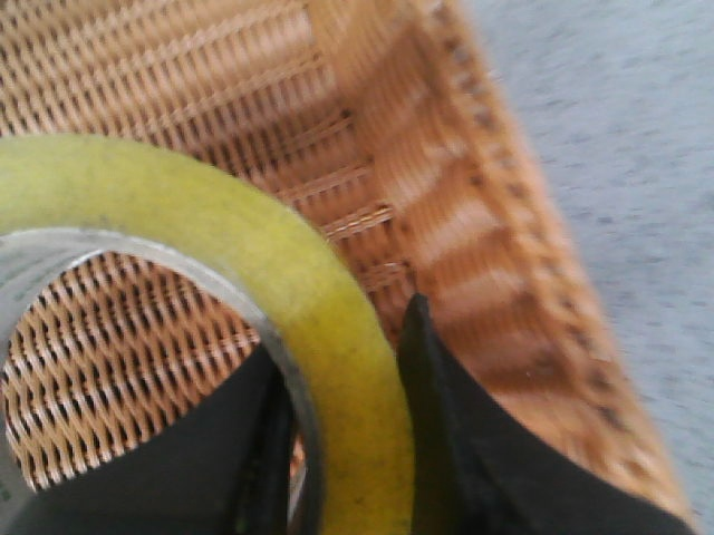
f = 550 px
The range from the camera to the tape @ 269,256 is 3.6 inches.
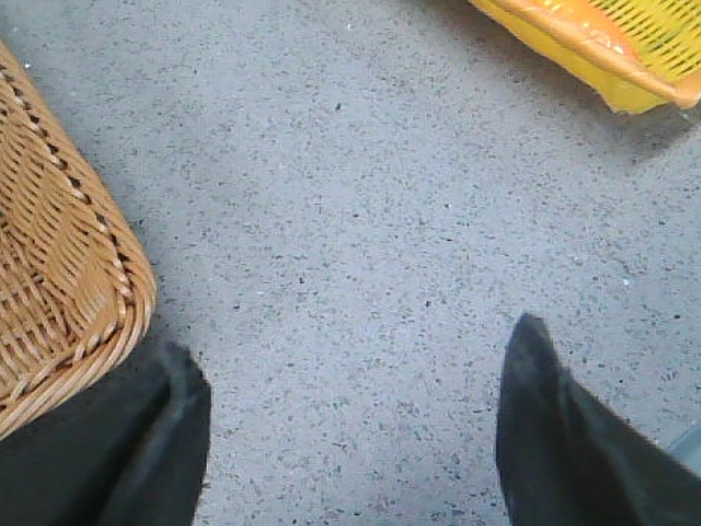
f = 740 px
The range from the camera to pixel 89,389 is 13.0 inches.
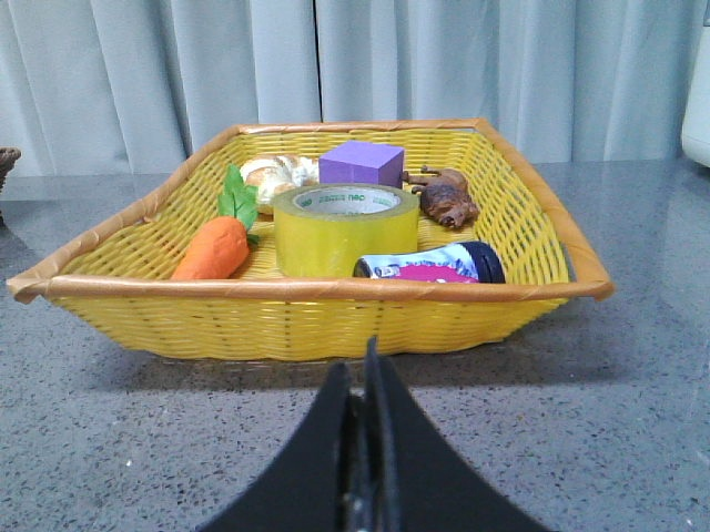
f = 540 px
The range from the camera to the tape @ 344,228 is 14.4 inches.
